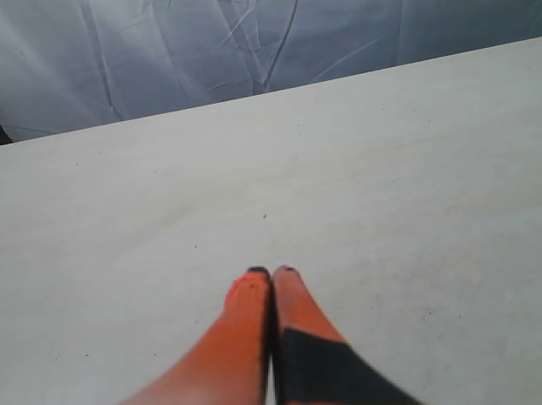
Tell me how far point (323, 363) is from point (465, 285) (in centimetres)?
38.5

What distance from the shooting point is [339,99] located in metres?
0.615

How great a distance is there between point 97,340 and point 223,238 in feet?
0.516

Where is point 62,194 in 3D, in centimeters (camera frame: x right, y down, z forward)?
(-26.5, -1.0, 54.9)

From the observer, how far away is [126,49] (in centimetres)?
68.9

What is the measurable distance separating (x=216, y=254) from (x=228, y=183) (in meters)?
0.105

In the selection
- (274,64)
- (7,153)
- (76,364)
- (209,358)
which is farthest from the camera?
(274,64)

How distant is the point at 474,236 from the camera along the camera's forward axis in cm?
44.6

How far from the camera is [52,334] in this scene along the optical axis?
426 millimetres

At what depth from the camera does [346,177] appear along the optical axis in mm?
517

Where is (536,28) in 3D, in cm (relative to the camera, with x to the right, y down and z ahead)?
(48.0, -31.6, 77.3)

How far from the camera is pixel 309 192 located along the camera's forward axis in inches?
19.99

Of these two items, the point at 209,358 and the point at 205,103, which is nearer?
the point at 209,358

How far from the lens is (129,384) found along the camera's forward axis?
388 mm

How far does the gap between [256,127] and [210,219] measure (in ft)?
0.541

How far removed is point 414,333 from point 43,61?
0.651 m

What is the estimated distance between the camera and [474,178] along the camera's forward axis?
1.624 ft

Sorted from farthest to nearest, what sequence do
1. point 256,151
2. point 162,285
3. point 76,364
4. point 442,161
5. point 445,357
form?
point 256,151 → point 442,161 → point 162,285 → point 76,364 → point 445,357

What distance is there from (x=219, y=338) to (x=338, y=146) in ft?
1.615

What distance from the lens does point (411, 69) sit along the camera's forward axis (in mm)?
643

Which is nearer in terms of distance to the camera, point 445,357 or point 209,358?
point 209,358

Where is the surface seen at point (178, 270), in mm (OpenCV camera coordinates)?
(-98, 72, 458)
